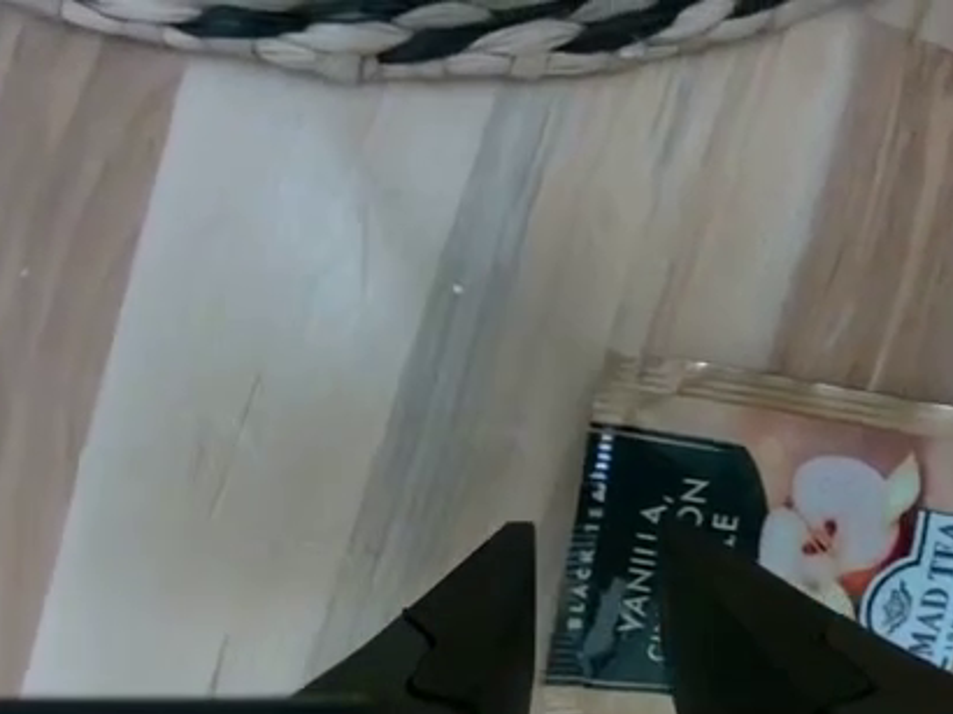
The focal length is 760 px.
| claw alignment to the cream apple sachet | 4.6 cm to the right and 0.4 cm up |
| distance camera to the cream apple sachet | 12.1 cm |
